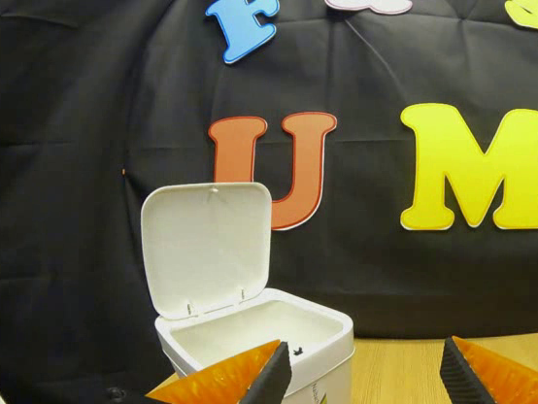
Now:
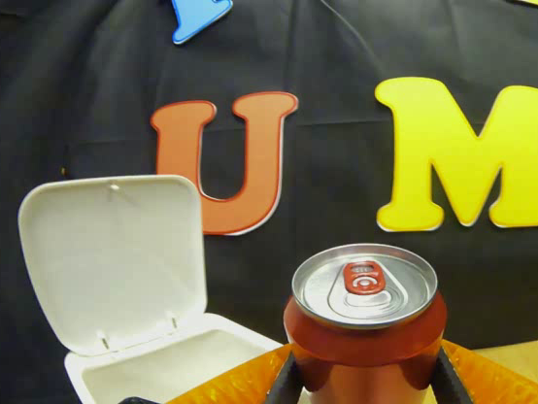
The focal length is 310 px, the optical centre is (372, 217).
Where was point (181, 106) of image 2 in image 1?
[235, 120]
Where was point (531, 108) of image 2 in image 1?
[531, 128]
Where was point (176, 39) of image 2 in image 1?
[226, 59]
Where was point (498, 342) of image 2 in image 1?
[500, 332]
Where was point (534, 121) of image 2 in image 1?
[533, 140]
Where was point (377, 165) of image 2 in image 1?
[401, 176]
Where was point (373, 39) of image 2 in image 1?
[398, 68]
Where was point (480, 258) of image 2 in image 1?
[485, 254]
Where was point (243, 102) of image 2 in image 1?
[290, 120]
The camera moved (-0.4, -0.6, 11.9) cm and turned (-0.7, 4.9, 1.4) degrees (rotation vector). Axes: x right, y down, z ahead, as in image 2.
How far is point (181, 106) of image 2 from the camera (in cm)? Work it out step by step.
Match in image 1: (235, 120)
Lens distortion: too large to triangulate
Depth by eye ≈ 48.6 cm
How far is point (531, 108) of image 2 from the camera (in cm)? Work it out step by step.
Match in image 1: (531, 128)
Lens distortion: too large to triangulate
Depth by eye ≈ 47.9 cm
